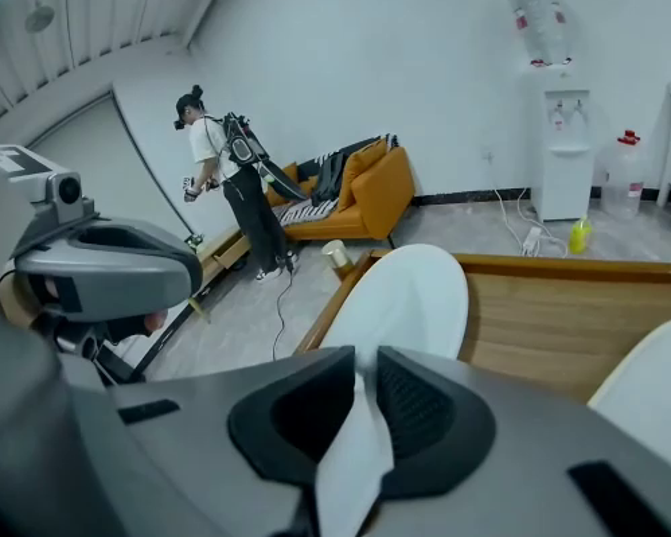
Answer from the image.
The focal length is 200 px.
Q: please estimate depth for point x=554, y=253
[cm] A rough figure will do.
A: Around 66 cm.
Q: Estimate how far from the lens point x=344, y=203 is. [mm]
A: Around 1196 mm.
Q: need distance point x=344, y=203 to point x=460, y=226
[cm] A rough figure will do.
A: Around 78 cm.
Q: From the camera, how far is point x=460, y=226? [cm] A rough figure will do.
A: Around 115 cm.
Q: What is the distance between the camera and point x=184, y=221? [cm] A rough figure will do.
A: Around 201 cm.
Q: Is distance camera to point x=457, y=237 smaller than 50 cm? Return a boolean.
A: False
